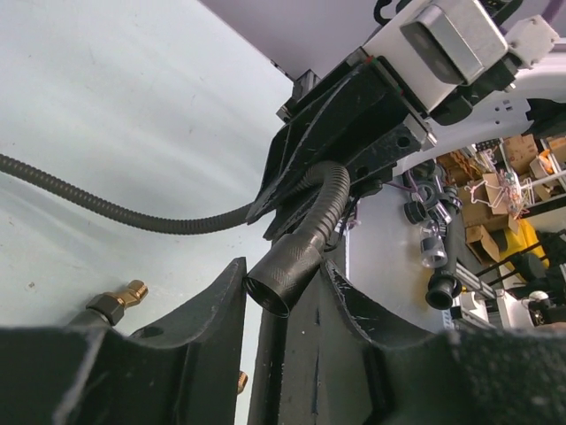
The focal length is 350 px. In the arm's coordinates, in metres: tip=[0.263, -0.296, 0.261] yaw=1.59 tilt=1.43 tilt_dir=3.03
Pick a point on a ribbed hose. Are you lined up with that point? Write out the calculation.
Ribbed hose: pixel (223, 221)
Going straight down, the gripper lands at: (281, 256)
Offset right in the picture ≈ 0.026 m, ignoring height (the point only appears left of the landing spot because of the viewpoint)
Offset up in the picture ≈ 0.067 m
Picture right, in the arm's axes = (cos(yaw), sin(yaw)) = (cos(1.59), sin(1.59)) = (-0.019, 1.000)
Picture up, in the arm's axes = (-sin(yaw), cos(yaw)) = (-1.000, -0.019)
Move = offset right × picture right + offset up × picture up = 0.026 × (-0.019, 1.000) + 0.067 × (-1.000, -0.019) = (-0.067, 0.025) m
Goal = tip + move = (0.263, -0.296) + (-0.067, 0.025) = (0.196, -0.271) m
Distance to move = √((-0.067)² + 0.025²) = 0.072 m
Lined up (within 0.02 m)? 0.072 ≥ 0.02, so no
